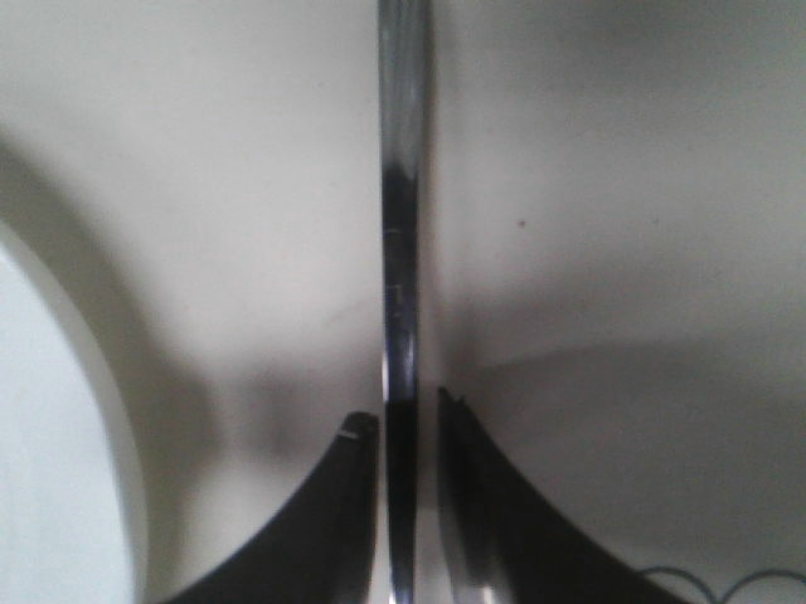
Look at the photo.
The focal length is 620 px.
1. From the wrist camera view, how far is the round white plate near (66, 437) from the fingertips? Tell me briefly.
From the end effector fingertips to the round white plate near (66, 437) it is 0.08 meters.
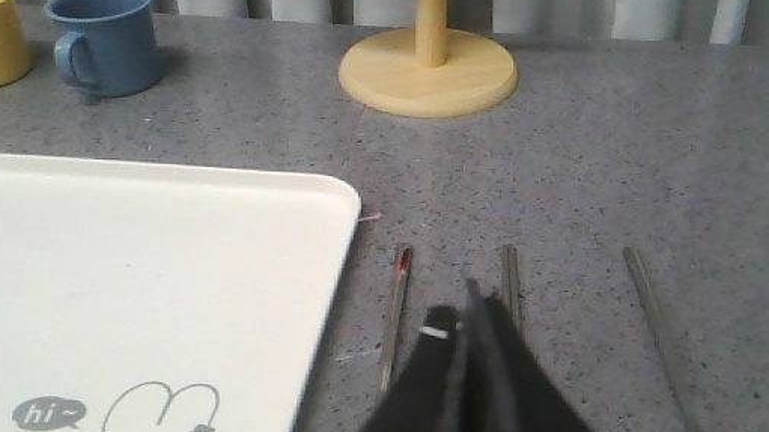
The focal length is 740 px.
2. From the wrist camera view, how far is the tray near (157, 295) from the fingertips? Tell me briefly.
From the end effector fingertips to the tray near (157, 295) it is 0.32 meters.
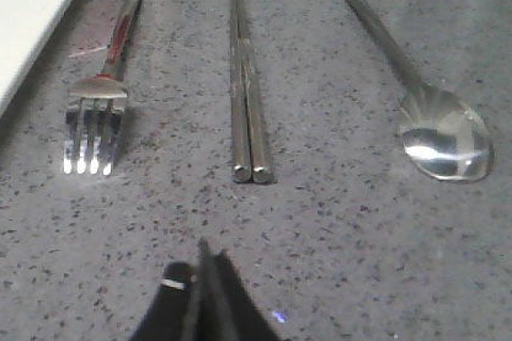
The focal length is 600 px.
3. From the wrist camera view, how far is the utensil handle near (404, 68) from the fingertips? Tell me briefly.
From the end effector fingertips to the utensil handle near (404, 68) it is 0.22 meters.
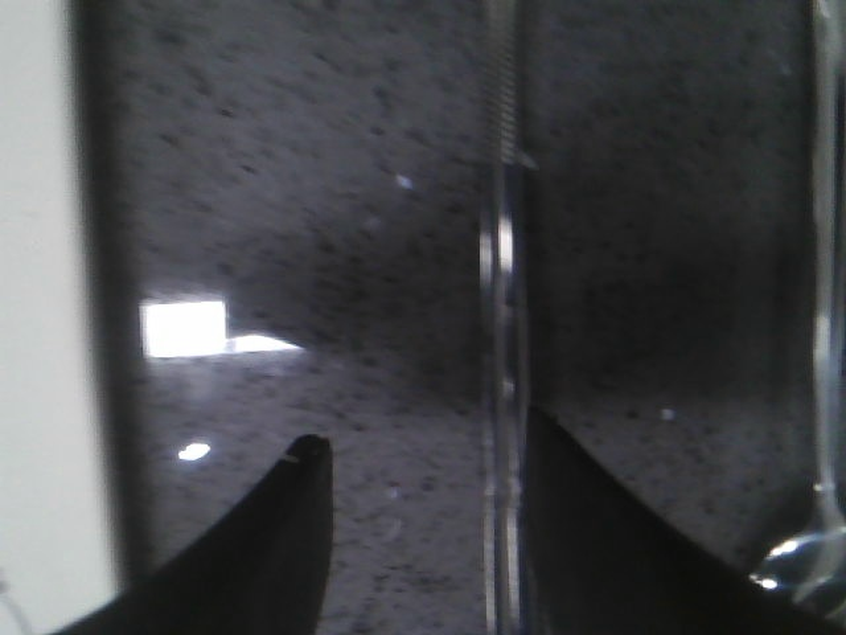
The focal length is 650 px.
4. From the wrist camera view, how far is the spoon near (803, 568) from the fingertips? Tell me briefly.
From the end effector fingertips to the spoon near (803, 568) it is 0.13 meters.
